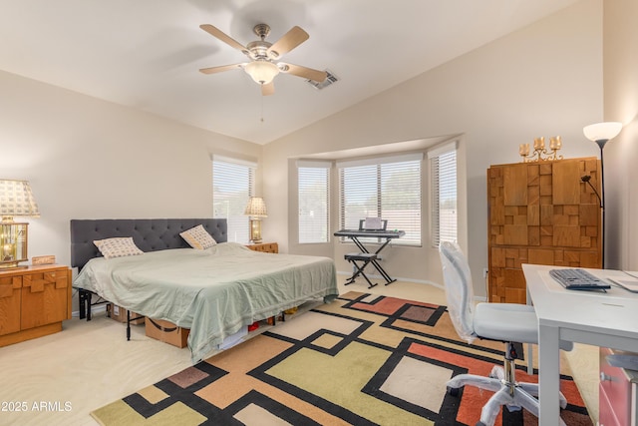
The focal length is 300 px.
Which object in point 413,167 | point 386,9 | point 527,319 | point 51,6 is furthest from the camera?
point 413,167

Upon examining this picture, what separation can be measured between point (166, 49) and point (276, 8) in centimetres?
116

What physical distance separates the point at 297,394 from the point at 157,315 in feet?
4.52

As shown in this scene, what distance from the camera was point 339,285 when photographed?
15.8 ft

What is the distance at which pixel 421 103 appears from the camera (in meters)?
4.25

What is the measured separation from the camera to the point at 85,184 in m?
3.45

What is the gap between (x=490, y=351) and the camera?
2447 mm

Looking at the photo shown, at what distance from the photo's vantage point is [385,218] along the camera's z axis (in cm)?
534

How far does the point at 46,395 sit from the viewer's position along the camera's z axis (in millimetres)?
1879

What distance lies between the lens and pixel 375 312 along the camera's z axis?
346 centimetres

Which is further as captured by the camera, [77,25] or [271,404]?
[77,25]

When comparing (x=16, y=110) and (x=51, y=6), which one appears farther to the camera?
(x=16, y=110)

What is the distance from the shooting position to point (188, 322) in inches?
89.2

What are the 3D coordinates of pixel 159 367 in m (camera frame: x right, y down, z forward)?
(-1.20, 1.17, 2.24)

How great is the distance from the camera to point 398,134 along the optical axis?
4473mm

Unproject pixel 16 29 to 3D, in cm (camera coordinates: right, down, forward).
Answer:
(-246, -149, 242)

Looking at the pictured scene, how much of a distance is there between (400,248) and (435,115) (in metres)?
2.23

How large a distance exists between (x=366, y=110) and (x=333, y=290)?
289cm

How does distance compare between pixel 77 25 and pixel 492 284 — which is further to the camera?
pixel 492 284

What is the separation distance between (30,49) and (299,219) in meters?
4.05

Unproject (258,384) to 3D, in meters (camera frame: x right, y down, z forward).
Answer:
(-0.41, 1.15, 2.00)

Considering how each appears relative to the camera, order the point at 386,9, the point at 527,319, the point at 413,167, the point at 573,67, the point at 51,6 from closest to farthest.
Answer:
the point at 527,319, the point at 51,6, the point at 386,9, the point at 573,67, the point at 413,167

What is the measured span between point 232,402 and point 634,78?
370cm
